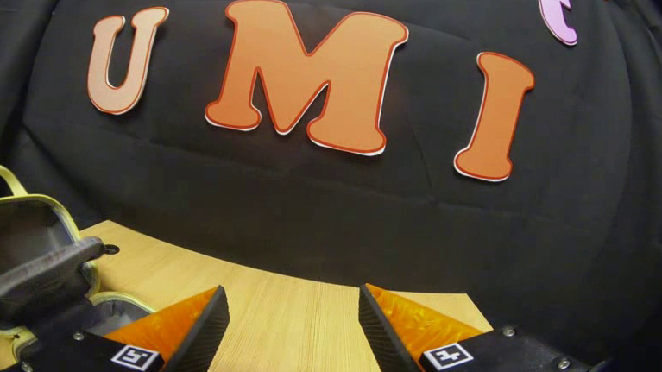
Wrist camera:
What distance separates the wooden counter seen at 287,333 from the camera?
From where the picture was taken, the wooden counter seen at 287,333 is about 18.3 inches away.
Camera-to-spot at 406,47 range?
The z-distance from the camera to the spot at 406,47 is 17.8 inches.
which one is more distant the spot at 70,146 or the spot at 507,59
Depth comparison of the spot at 70,146 and the spot at 507,59: the farther is the spot at 70,146.
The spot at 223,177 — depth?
The spot at 223,177 sits 21.8 inches from the camera.
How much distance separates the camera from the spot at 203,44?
Relative to the camera, the spot at 203,44 sits at a depth of 18.0 inches.
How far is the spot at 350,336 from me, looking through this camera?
As far as I can tell, the spot at 350,336 is 19.3 inches from the camera.
